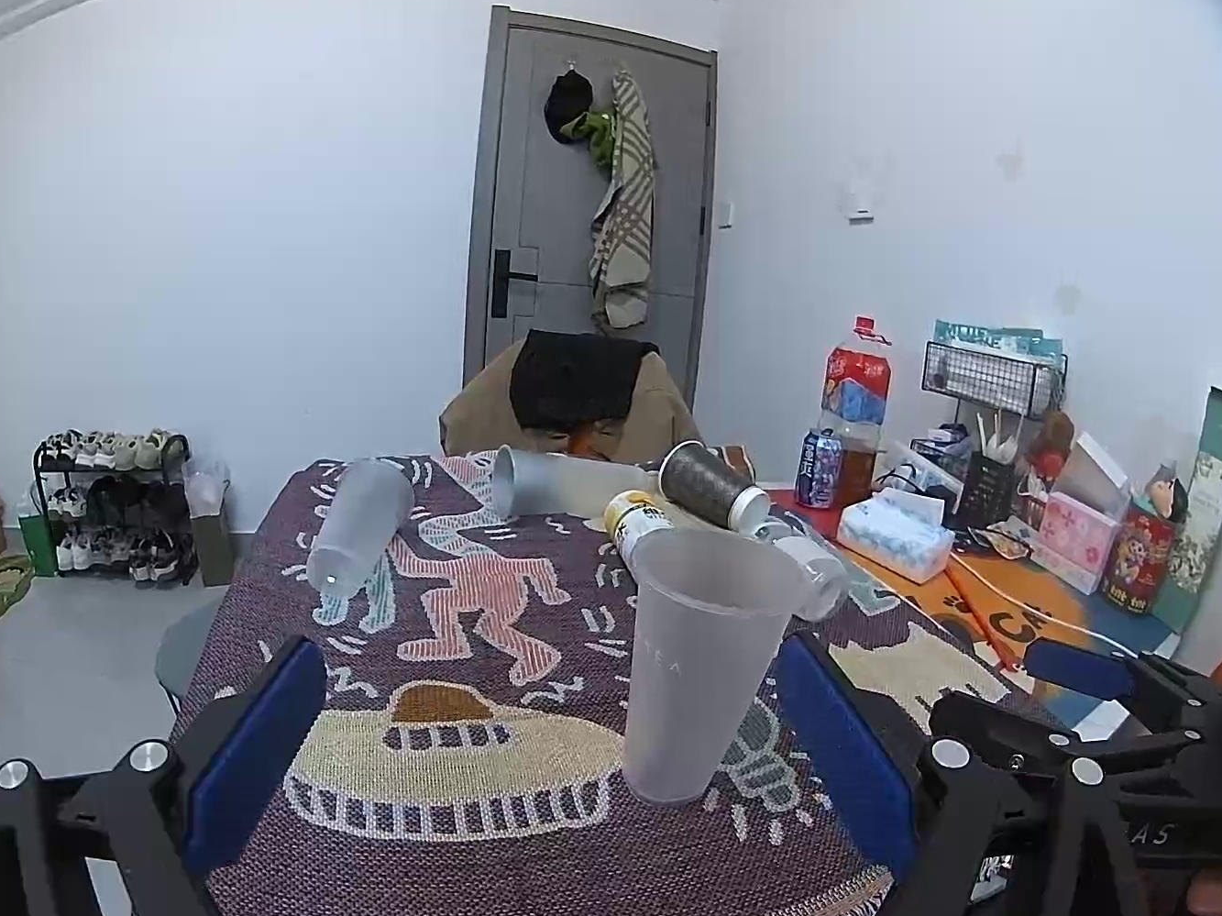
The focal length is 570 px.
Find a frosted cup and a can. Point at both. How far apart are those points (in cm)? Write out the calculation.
Frosted cup: at (713, 610), depth ≈ 23.1 cm
Can: at (632, 514), depth ≈ 57.3 cm
Offset in the image plane ≈ 2.5 cm
Depth offset = 57.3 - 23.1 = 34.2 cm
Distance = sqrt(offset in the image plane^2 + depth offset^2) = sqrt(2.5^2 + 34.2^2) = 34.3 cm
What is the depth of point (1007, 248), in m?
0.788
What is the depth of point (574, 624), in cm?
47.9
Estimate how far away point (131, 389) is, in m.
1.658
